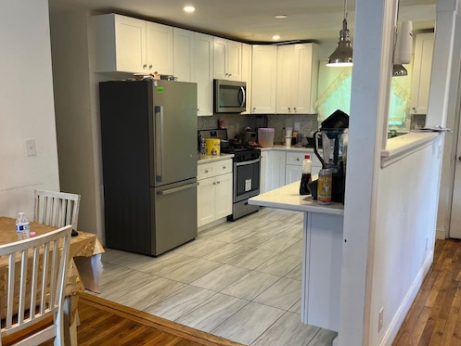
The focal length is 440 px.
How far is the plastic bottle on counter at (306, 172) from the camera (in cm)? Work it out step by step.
Edge pixels: (308, 154), (303, 195)
Physical size ≈ 24.4 cm
Size in the image = √((308 - 303)² + (195 - 154)²) = 41 px
Depth = focal length · physical size / size in the image = 440 · 24.4 / 41 = 261.9 cm
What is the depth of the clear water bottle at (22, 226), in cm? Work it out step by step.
Edge pixels: (21, 212), (23, 239)
Physical size ≈ 15.3 cm
Size in the image = √((23 - 21)² + (239 - 212)²) = 27 px
Depth = focal length · physical size / size in the image = 440 · 15.3 / 27 = 249.3 cm
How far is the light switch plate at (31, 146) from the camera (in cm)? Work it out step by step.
Edge pixels: (30, 139), (31, 156)
Physical size ≈ 12.6 cm
Size in the image = √((31 - 30)² + (156 - 139)²) = 17 px
Depth = focal length · physical size / size in the image = 440 · 12.6 / 17 = 326.1 cm
